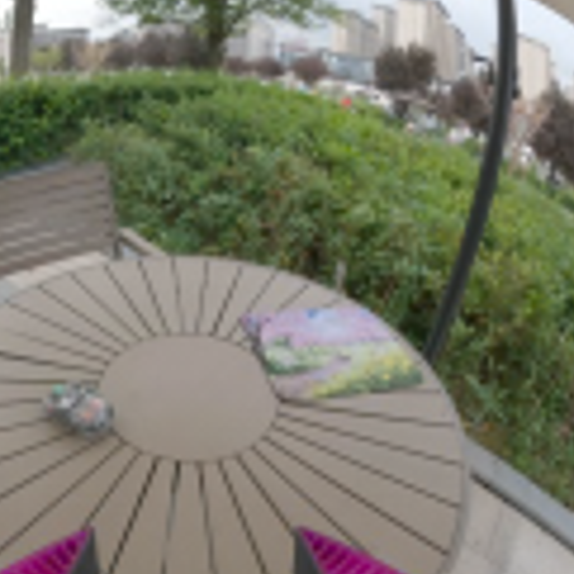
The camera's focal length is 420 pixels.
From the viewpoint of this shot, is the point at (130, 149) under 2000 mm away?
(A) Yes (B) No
B
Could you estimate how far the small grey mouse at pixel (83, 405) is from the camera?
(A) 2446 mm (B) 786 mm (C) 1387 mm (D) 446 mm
D
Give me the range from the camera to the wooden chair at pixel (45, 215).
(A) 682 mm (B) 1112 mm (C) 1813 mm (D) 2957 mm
B
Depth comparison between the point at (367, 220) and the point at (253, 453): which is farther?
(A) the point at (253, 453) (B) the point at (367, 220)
B
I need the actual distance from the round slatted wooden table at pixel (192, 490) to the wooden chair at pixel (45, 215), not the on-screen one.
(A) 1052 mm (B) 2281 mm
A
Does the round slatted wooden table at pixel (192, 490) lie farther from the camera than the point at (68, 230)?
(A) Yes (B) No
B
